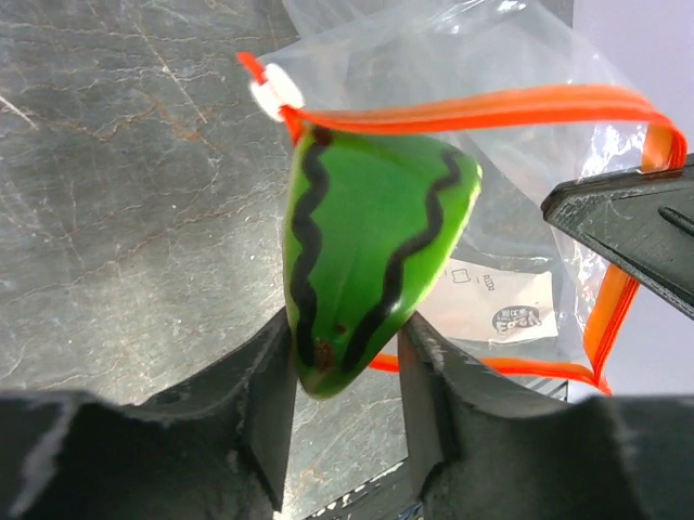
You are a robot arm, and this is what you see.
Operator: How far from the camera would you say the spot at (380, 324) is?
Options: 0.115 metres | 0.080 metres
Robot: 0.115 metres
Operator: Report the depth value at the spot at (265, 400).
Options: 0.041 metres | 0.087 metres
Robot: 0.087 metres
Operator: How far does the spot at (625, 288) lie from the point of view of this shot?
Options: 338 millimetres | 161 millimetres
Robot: 161 millimetres
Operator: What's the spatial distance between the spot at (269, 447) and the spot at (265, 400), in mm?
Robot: 12 millimetres
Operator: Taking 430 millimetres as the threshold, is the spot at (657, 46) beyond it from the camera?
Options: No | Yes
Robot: Yes
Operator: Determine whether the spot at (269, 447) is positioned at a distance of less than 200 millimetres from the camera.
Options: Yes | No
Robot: Yes
